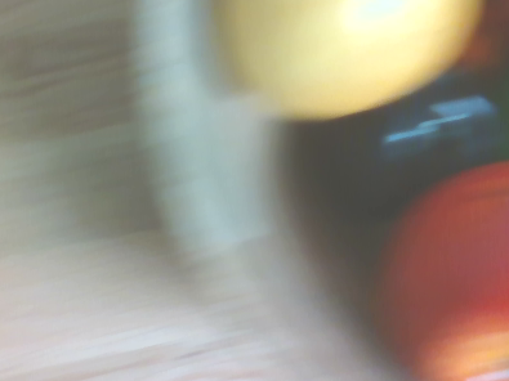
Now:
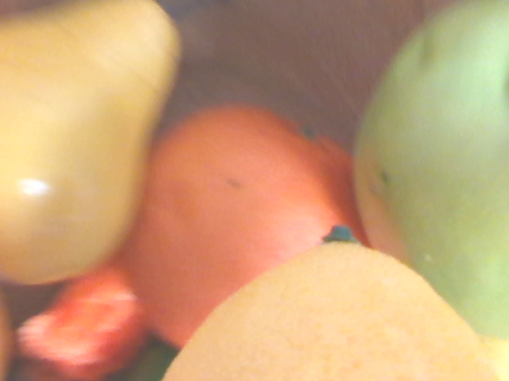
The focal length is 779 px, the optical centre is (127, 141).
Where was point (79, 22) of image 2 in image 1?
out of view
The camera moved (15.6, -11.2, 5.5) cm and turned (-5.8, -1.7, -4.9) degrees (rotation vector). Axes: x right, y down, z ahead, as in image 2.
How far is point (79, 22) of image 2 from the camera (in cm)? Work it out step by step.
In image 1: out of view, so can't triangulate
Depth ≈ 21.6 cm
